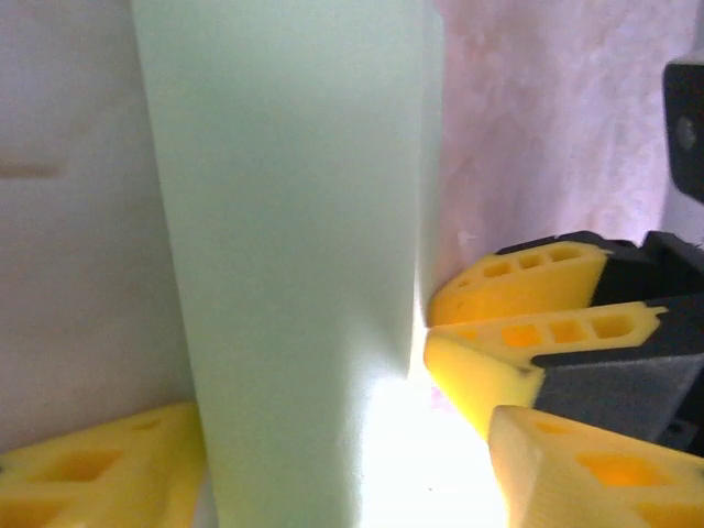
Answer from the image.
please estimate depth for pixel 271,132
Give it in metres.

0.079 metres

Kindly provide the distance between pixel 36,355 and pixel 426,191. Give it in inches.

4.5 inches

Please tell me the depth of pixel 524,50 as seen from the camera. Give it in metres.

0.174 metres

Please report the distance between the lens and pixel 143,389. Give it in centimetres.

8.7 centimetres

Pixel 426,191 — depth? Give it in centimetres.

14.3 centimetres

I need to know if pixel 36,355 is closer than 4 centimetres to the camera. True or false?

False

